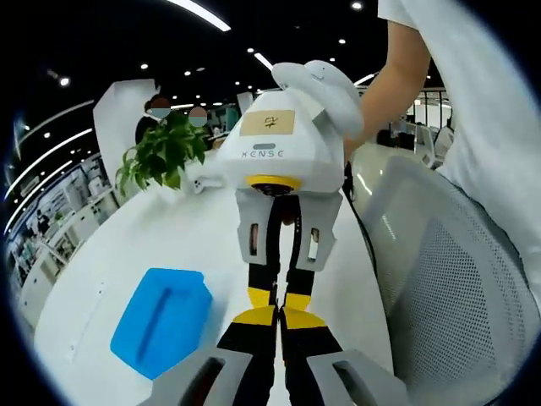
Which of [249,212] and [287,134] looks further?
[249,212]

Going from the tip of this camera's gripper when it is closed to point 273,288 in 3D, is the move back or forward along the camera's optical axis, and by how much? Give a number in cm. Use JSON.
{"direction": "forward", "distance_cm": 3.0}

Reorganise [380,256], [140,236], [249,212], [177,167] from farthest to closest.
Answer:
[177,167] > [140,236] > [380,256] > [249,212]

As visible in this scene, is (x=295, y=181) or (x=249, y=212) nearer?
(x=295, y=181)

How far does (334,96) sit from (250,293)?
6.11 inches

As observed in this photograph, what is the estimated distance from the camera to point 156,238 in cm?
41.0

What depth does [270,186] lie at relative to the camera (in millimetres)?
85

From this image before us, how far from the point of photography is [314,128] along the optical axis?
0.223 ft

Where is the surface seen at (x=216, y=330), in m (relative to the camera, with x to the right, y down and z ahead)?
(-0.087, 0.152, 0.198)

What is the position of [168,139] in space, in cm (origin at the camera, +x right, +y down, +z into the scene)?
(-35.7, -25.1, 44.7)

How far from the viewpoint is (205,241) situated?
36.9cm

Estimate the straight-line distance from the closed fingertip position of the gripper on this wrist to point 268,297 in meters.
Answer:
0.032

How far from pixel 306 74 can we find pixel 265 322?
125mm

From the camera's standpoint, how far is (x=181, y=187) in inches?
23.16

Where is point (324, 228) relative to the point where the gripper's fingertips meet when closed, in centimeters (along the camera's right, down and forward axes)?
(2.9, -5.1, 1.5)

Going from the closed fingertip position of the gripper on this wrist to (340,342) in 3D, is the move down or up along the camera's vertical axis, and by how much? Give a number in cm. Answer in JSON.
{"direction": "down", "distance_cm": 8.9}

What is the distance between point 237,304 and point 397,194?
0.323 meters

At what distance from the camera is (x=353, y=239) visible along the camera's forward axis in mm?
312

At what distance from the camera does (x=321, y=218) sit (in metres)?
0.130

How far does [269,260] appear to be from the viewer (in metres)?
0.144

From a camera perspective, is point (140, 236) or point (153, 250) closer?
point (153, 250)

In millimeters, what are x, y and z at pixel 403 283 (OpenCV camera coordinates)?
(177, 94, 200)

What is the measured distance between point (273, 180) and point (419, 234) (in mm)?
245

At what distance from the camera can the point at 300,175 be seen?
76 mm

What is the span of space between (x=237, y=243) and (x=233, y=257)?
0.132 ft

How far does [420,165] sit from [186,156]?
2.146ft

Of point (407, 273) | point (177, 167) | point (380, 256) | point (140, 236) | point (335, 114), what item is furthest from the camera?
point (177, 167)
